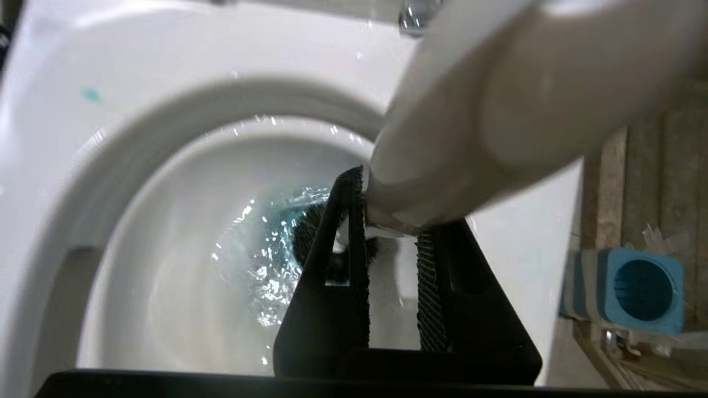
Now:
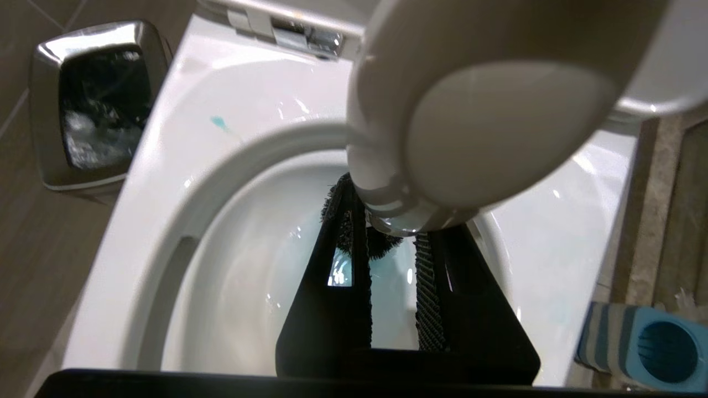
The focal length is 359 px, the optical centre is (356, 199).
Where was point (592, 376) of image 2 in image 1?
[572, 326]
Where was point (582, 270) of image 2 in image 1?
[557, 216]
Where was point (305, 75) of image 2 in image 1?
[197, 24]
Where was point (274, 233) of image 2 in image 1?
[203, 228]
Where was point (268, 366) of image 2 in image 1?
hidden
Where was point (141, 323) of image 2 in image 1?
[23, 368]
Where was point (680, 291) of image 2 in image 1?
[646, 227]
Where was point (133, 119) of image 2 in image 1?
hidden
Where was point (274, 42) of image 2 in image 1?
out of view
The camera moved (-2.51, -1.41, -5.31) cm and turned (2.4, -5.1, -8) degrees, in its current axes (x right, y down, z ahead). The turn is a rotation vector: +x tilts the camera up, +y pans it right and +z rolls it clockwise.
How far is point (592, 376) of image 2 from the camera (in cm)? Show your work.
Match in image 1: (572, 326)
Lens distortion: small
Without the rotation = (572, 326) rotated by (-2.4, 5.1, 8) degrees = (600, 385)
Parallax in y = 385 - 376 = 9 px, too small to triangulate
Estimated depth ≈ 62.4 cm
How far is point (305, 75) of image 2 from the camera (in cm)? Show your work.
Match in image 1: (197, 24)
Lens distortion: small
Without the rotation = (197, 24) rotated by (-2.4, 5.1, 8) degrees = (260, 30)
Parallax in x = 260 - 305 = -45 px
Pixels from centre = 260 - 356 = -96 px
Depth = (focal length × move right - pixels from centre × move ahead) / parallax = (359 × (-2.51) - (-96) × (-5.31)) / (-45) = (-901.09 - 509.76) / (-45) = -1410.85 / (-45) = 31.4 cm
